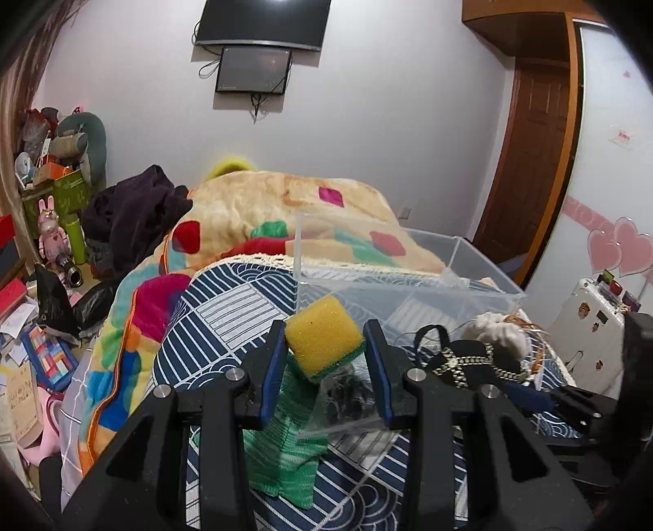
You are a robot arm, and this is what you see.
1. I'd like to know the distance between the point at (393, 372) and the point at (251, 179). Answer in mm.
782 millimetres
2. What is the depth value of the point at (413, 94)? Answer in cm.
The point at (413, 94) sits about 138.2 centimetres away.
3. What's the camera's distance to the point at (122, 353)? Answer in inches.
11.1 inches or so.
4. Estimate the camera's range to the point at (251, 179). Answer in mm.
It's roughly 747 millimetres from the lens.
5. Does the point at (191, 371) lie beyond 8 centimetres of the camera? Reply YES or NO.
YES
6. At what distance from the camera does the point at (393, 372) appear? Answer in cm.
Maybe 7.8 centimetres.
